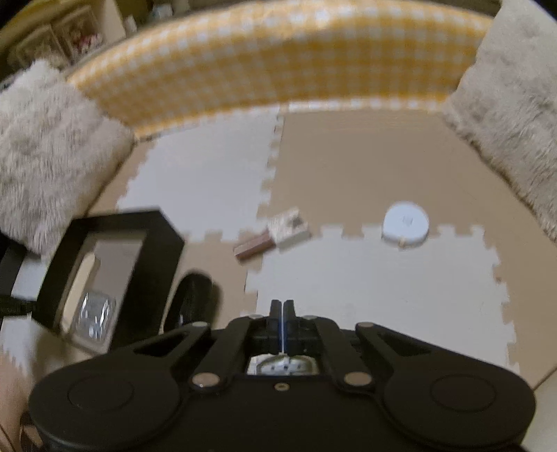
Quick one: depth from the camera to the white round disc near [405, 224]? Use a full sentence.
The white round disc near [405, 224] is at a depth of 26.1 cm.
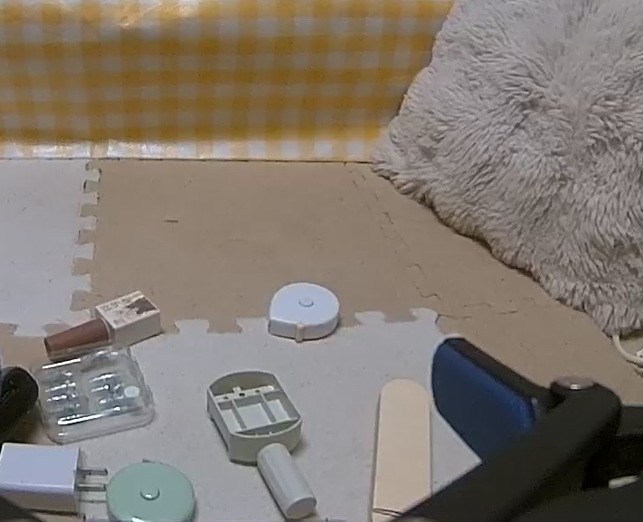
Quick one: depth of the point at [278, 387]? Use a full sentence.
The point at [278, 387] is at a depth of 43.2 cm.
